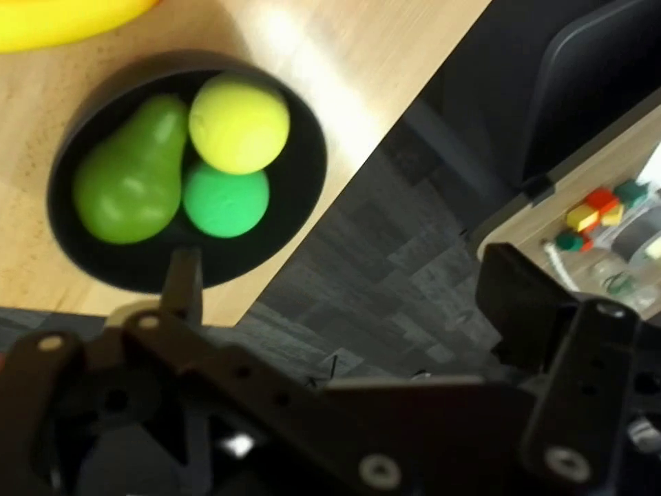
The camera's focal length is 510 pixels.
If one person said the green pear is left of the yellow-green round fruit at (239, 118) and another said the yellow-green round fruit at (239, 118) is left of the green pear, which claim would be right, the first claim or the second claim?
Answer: The first claim
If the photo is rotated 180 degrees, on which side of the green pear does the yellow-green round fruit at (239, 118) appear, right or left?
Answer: Left
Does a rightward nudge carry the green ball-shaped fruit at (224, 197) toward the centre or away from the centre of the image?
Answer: Toward the centre
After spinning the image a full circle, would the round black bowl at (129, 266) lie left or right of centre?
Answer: Left
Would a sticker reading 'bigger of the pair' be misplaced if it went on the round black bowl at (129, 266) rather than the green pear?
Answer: No
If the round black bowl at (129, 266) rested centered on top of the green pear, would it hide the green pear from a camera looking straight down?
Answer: Yes
